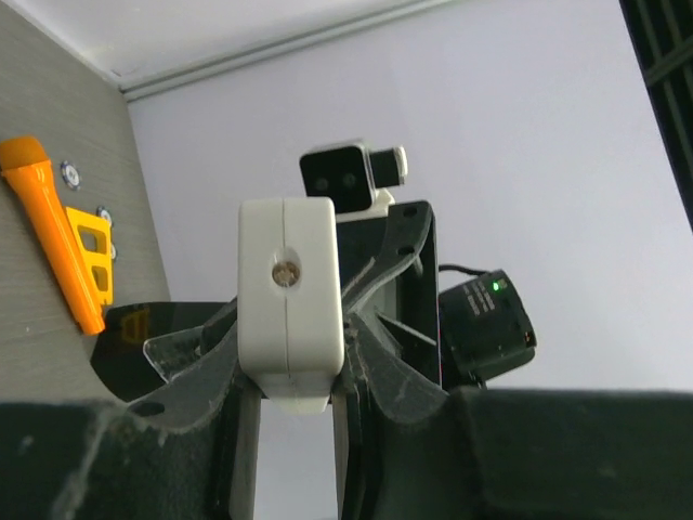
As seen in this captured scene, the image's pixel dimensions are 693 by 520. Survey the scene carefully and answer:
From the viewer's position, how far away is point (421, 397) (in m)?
0.08

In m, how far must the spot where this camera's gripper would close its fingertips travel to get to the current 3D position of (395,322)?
0.07

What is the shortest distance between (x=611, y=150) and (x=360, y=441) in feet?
3.09

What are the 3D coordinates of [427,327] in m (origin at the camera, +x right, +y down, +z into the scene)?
(0.038, 0.032, 0.225)

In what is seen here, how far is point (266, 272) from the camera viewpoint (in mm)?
91

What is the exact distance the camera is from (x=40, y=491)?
0.03m

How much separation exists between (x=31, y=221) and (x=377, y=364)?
535 millimetres

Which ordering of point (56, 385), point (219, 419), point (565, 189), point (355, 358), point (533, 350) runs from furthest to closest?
point (565, 189), point (56, 385), point (533, 350), point (355, 358), point (219, 419)

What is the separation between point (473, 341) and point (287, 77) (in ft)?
2.43

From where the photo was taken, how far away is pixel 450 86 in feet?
2.88

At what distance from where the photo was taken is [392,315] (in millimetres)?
215

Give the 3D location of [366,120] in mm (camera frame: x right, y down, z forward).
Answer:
(36, -260, 879)

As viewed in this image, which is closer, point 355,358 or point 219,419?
point 219,419

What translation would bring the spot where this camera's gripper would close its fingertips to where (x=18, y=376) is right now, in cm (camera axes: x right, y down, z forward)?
(-30.4, 9.4, 27.9)

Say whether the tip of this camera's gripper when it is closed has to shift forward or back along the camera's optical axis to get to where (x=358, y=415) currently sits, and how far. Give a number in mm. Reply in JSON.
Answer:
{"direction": "back", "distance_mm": 67}

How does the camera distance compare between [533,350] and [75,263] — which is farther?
[75,263]

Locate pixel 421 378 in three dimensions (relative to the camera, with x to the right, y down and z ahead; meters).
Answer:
(0.014, 0.023, 0.091)

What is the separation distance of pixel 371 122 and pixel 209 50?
0.33 m

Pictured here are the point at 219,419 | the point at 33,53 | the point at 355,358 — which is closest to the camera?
the point at 219,419

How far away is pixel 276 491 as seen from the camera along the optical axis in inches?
33.39

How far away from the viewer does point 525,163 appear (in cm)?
86.6

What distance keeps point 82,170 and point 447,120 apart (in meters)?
0.62

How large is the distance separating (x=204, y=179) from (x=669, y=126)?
2565mm

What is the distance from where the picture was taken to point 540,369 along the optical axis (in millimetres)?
839

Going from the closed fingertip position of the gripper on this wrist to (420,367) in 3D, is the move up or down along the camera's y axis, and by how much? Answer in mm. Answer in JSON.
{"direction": "down", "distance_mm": 31}

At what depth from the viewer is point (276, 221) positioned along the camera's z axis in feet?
0.31

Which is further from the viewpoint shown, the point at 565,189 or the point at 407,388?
the point at 565,189
